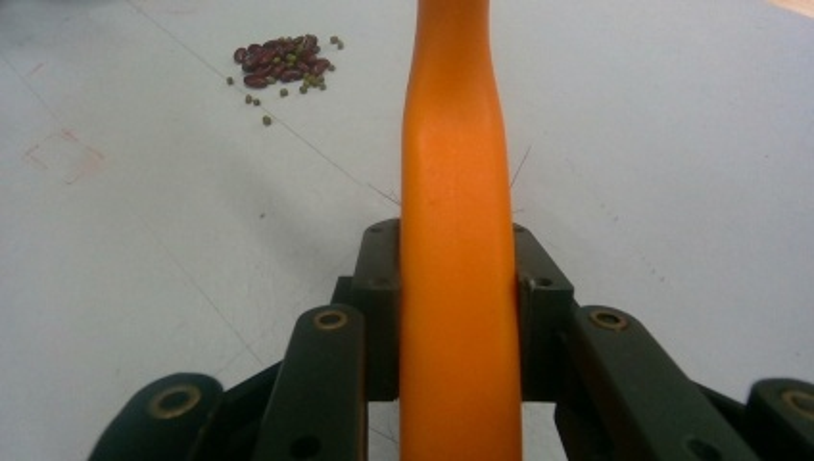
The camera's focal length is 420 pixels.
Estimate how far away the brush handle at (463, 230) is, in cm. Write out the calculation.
True size: about 2.3 cm
Endpoints: (400, 230), (511, 230)
Apparent size = 511 - 400 = 111 px
Depth = focal length * true size / apparent size = 420 * 2.3 / 111 = 8.7 cm
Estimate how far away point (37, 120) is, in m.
0.254
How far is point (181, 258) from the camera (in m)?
0.202
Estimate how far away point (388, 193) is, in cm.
21.8
